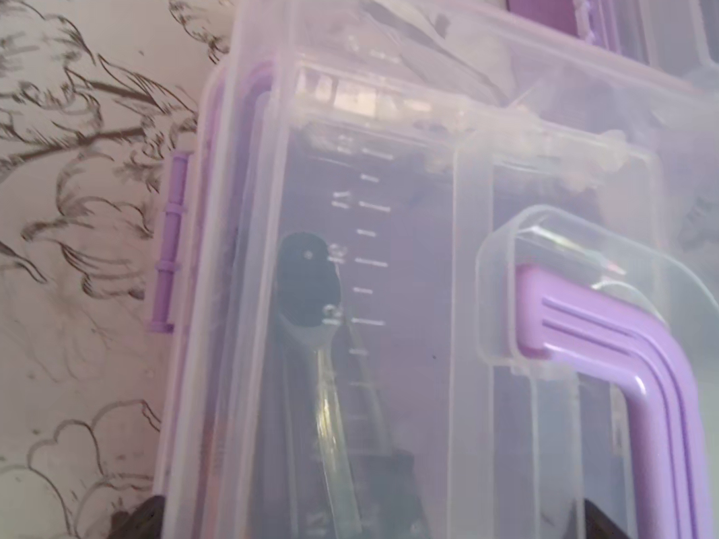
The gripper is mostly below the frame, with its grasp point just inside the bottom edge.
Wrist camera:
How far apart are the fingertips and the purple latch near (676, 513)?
7.0 centimeters.

